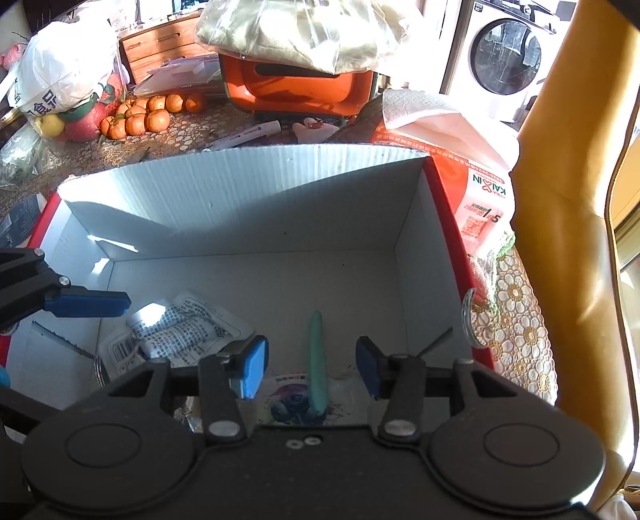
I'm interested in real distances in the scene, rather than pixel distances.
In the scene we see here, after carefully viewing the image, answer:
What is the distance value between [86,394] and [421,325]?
275 millimetres

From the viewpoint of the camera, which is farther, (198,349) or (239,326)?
(239,326)

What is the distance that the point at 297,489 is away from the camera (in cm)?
3.9

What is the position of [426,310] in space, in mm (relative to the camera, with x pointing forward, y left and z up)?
(178, -71, -23)

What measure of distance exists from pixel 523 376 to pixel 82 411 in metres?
0.285

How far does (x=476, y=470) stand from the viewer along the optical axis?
3.8 cm

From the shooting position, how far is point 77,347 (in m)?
0.182

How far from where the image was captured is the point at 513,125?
1364 mm

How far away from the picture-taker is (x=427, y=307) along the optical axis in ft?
0.577

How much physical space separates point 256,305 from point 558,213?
1.285 ft

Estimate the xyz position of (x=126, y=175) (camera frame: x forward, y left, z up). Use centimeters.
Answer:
(16.6, 12.8, 6.7)

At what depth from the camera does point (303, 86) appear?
0.305m

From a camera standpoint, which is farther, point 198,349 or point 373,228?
point 373,228

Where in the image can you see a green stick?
(317, 360)

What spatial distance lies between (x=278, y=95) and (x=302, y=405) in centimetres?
34.0

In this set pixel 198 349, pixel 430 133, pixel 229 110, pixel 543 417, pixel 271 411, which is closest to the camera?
pixel 543 417

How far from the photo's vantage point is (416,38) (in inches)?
8.04

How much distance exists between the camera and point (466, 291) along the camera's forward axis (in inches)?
4.96
